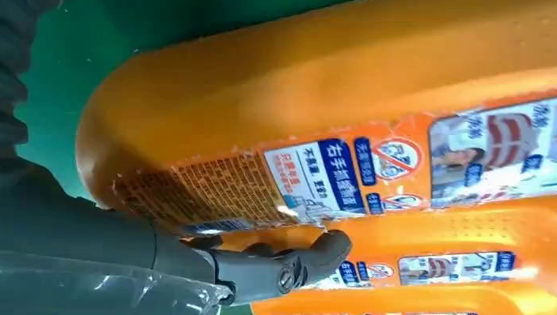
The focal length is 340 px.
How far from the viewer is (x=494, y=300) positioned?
243 millimetres

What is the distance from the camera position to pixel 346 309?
0.889 ft

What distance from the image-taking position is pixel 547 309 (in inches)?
9.27

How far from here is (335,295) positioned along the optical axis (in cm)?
26.7

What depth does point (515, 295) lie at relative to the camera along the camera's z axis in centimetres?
23.8

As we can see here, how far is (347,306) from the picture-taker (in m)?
0.269

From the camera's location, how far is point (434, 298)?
251mm

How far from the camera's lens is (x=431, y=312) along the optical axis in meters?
0.256

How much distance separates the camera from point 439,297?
0.818 feet
